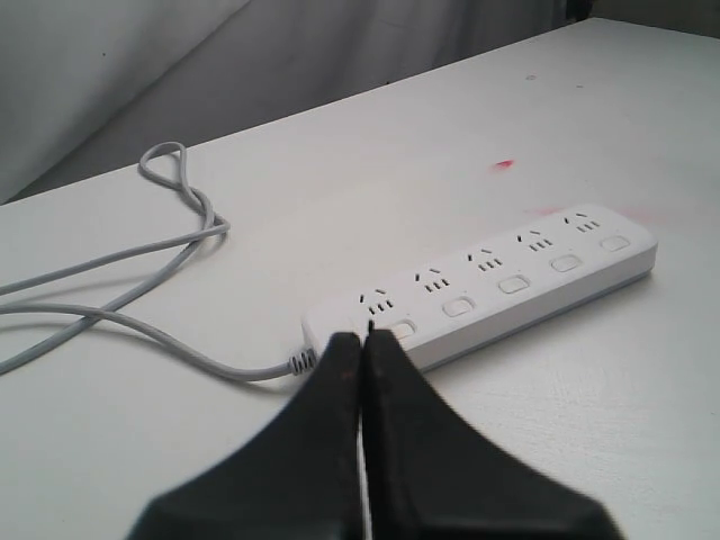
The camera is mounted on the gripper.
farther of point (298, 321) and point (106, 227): Point (106, 227)
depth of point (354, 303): 0.345 meters
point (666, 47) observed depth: 0.713 meters
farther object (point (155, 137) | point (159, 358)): Point (155, 137)
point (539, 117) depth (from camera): 0.598 meters
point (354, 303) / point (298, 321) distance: 0.055 meters
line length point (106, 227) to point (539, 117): 0.454 meters
